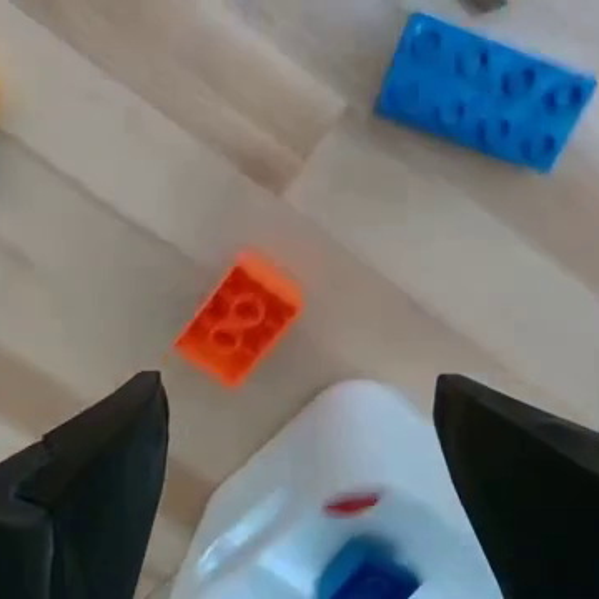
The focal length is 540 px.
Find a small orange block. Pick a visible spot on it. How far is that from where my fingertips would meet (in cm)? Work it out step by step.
Where the fingertips would meet: pixel (310, 396), depth ≈ 10.9 cm
Small orange block: pixel (235, 316), depth ≈ 21.6 cm
Ahead = object depth − fingertip depth = 21.6 − 10.9 = 10.7 cm
Right of the fingertips ≈ -1.9 cm
Down from the fingertips ≈ -1.4 cm
Total distance = √(ahead² + right² + down²) = √(10.7² + (-1.9)² + (-1.4)²) = 11.0 cm
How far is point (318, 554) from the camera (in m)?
0.28
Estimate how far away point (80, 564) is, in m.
0.07
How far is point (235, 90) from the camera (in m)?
0.20
